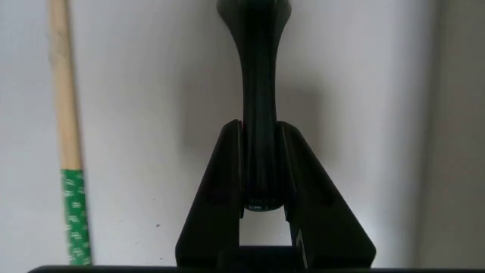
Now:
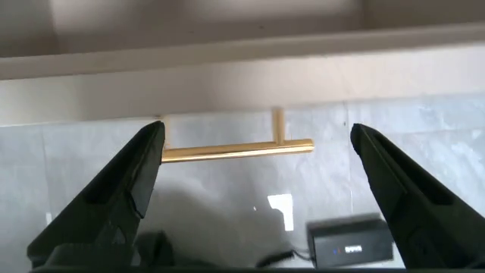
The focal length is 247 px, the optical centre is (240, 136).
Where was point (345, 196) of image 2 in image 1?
out of view
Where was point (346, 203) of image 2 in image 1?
out of view
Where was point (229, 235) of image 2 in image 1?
out of view
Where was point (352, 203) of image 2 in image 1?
out of view
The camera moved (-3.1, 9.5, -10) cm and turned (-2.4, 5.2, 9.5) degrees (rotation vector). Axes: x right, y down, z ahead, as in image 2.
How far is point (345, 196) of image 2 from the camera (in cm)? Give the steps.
Same point in image 1: out of view, so can't triangulate
Estimated depth ~ 73.3 cm
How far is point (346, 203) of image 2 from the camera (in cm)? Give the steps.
Same point in image 1: out of view, so can't triangulate
Estimated depth ~ 73.2 cm
